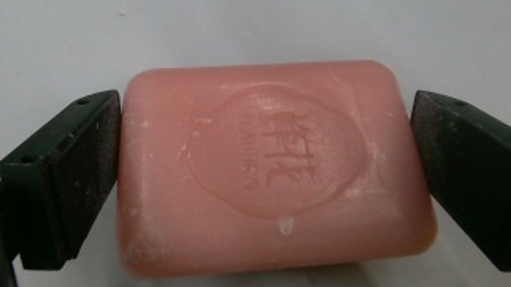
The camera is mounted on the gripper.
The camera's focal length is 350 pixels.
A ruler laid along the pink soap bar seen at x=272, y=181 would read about 0.072 m.
